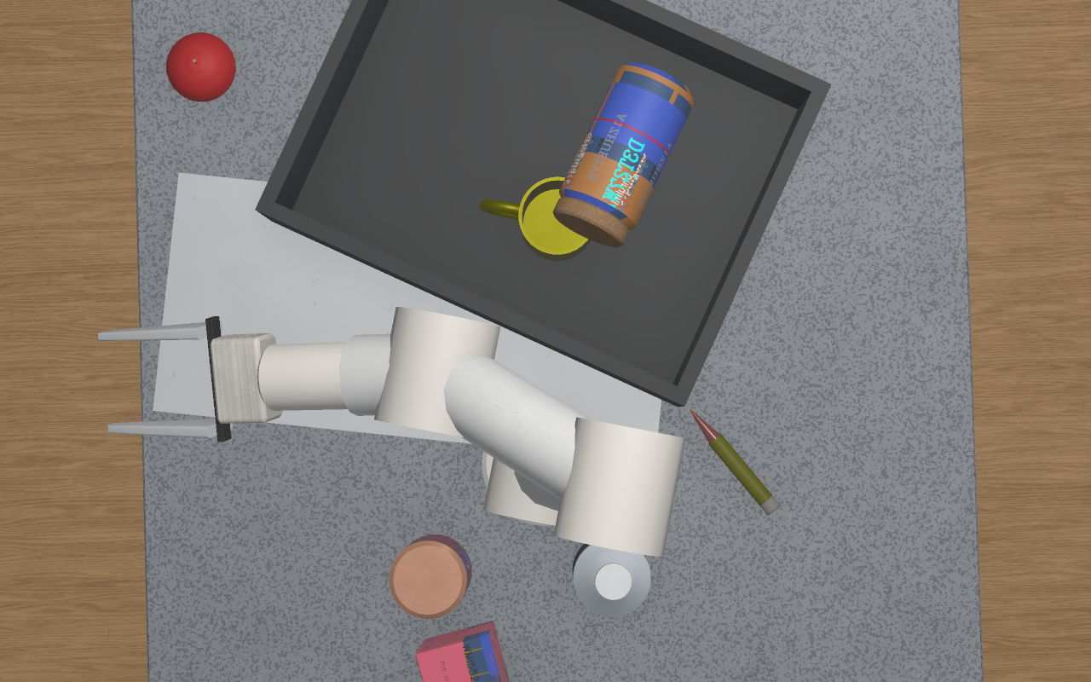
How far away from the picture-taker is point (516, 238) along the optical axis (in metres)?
2.160

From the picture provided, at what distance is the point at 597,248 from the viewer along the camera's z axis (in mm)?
2159

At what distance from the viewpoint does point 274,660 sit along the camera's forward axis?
2152 mm

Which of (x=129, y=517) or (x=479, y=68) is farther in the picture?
(x=129, y=517)

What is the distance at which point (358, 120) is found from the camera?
85.19 inches

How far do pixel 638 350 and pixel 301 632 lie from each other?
392 millimetres

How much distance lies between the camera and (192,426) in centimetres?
195.2

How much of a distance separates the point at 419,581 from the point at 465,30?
501 millimetres

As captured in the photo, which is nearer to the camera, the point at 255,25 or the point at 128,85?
the point at 255,25

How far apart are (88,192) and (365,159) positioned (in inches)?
39.10

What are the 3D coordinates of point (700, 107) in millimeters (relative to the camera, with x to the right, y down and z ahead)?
(139, -209, 2163)

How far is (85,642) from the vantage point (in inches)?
119.84

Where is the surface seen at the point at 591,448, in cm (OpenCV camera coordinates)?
(3.4, 7.9, 177.2)

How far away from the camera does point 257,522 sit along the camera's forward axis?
215.6 cm

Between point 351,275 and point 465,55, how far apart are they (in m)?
0.222

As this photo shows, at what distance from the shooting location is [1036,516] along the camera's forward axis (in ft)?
9.984
